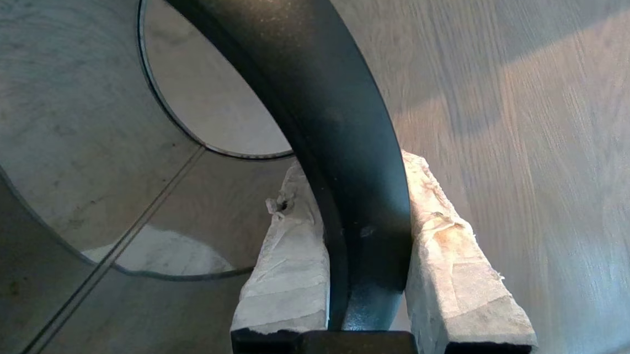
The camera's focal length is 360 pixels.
Question: Say the depth of the surface at 620,41.
Answer: 51.5 centimetres

Question: Say the depth of the surface at 525,113.
Answer: 55.0 centimetres

Question: Say the depth of the surface at 615,244.
Answer: 67.8 centimetres

Question: Say the depth of the surface at 617,234.
Answer: 66.8 centimetres

Question: Say the depth of the surface at 618,219.
Answer: 65.3 centimetres

Question: Say the depth of the surface at 545,83.
Answer: 53.1 centimetres

Question: how far apart the surface at 573,241 and the surface at 620,41
Answer: 36.8 centimetres

